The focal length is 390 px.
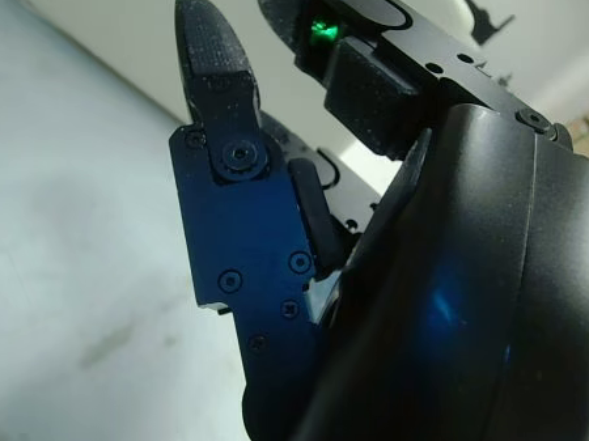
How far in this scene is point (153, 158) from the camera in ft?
0.73

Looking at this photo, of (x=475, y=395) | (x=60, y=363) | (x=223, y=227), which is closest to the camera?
(x=475, y=395)

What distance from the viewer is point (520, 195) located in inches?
2.41

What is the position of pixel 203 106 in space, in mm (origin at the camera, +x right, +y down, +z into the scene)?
(-18, -23, 78)

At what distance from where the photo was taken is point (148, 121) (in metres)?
0.24

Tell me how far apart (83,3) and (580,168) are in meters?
0.26

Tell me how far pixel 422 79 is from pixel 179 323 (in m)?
0.15

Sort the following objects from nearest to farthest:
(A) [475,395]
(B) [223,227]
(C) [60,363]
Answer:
(A) [475,395] < (B) [223,227] < (C) [60,363]

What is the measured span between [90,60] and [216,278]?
217mm

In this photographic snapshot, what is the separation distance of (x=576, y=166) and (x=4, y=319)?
17.3cm

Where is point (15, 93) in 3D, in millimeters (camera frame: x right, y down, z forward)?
(-131, -60, 192)

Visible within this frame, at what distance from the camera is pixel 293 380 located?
6.9cm

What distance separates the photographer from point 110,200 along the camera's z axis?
0.19 meters

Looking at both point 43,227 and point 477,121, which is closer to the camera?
point 477,121

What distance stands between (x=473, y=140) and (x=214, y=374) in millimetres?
152

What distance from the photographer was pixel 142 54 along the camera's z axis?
0.24 meters

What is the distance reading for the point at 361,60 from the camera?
0.09 m

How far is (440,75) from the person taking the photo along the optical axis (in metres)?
0.08

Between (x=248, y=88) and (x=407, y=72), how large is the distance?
0.04 meters

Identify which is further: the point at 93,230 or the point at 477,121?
the point at 93,230

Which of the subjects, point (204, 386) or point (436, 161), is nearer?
point (436, 161)

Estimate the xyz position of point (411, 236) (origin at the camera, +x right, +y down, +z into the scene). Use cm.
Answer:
(1.8, 0.2, 5.8)

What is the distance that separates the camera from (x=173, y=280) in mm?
189
